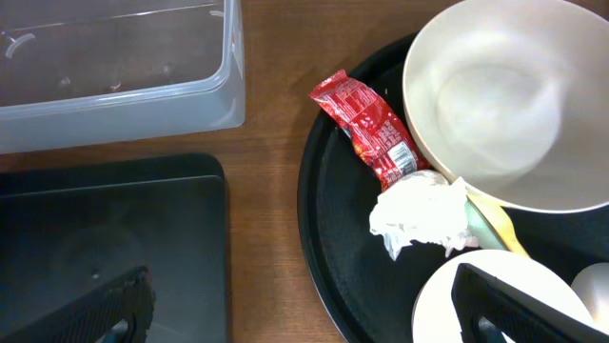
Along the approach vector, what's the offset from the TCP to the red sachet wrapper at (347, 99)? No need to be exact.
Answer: 21 cm
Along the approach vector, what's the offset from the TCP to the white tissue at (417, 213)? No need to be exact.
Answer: 14 cm
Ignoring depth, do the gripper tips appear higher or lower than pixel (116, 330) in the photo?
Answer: Higher
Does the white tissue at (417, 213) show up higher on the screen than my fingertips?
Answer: Yes
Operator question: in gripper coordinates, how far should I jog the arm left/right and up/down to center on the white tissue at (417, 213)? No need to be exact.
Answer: Right 9 cm / down 7 cm
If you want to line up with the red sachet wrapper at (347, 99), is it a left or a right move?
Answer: Right
